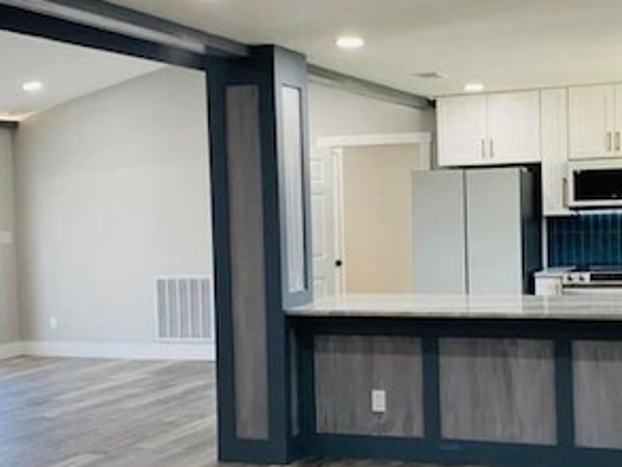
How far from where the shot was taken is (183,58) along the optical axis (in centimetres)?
544

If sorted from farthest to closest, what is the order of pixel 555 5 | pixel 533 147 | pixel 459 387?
1. pixel 533 147
2. pixel 459 387
3. pixel 555 5

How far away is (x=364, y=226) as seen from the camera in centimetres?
1005

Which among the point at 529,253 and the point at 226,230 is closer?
the point at 226,230

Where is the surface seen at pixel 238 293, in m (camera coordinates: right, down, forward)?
(-0.40, 0.34, 5.64)

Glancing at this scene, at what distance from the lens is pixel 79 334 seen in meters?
10.4

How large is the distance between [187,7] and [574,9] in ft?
5.83

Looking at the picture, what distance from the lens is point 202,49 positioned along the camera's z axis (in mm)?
5216

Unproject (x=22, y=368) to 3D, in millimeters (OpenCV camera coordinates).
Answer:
(-2746, 1297, 9778)

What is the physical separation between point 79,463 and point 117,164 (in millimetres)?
4791

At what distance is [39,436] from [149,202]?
3726mm

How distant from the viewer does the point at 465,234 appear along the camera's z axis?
7615 millimetres

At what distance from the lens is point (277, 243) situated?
548cm

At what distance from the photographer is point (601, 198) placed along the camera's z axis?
7.18 meters

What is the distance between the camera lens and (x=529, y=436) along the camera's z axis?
16.9 ft

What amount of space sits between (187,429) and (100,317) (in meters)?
3.94

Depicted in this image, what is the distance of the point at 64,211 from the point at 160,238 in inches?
45.4

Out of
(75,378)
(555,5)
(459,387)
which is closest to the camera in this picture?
(555,5)

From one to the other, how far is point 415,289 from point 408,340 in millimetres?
3106

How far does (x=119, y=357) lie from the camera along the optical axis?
1014cm

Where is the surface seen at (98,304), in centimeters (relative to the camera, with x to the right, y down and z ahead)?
(-213, 72, 1027)

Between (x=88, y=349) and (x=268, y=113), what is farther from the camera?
(x=88, y=349)

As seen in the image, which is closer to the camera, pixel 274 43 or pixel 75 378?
pixel 274 43
